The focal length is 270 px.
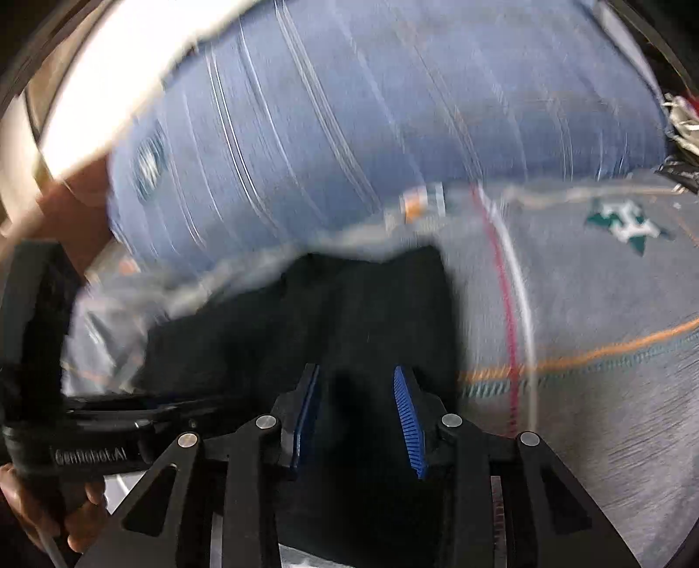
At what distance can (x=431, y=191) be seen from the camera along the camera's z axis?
0.32 m

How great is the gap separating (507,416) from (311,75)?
0.43 m

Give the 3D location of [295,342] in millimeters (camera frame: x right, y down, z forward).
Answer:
(-44, 30, 190)

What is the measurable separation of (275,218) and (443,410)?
38.2 cm

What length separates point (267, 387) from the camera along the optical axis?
6.68 inches

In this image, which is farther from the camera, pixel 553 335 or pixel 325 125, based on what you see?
pixel 325 125

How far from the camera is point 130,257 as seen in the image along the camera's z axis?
47.2 cm

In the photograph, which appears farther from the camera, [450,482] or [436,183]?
[436,183]

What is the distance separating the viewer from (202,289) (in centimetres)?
39.6

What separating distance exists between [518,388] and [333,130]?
1.163ft

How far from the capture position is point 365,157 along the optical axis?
32.1 cm

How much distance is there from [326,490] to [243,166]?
0.42m

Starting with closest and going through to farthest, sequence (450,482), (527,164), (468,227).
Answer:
(450,482) → (468,227) → (527,164)

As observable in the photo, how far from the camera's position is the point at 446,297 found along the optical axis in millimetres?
163

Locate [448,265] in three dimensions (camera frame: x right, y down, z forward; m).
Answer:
(0.072, -0.028, 0.200)

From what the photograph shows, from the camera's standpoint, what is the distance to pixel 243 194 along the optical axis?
374mm

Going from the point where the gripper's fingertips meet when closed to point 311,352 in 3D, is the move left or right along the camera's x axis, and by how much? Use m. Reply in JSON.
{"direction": "left", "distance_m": 0.031}

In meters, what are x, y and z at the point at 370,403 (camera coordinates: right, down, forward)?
(0.007, 0.052, 0.131)

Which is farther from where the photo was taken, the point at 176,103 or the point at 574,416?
the point at 176,103

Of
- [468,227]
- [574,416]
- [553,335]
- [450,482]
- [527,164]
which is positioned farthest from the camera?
[527,164]

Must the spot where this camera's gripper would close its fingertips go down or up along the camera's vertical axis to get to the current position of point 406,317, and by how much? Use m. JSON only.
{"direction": "up", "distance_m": 0.026}

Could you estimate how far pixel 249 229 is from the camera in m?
0.41

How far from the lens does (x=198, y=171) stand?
0.37 m

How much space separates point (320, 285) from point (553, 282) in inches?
7.18

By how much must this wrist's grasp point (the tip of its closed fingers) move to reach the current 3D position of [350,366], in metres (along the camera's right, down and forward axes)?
(-0.004, 0.001, 0.022)

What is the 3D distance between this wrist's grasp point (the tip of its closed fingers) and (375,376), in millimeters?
15

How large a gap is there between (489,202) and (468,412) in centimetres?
23.4
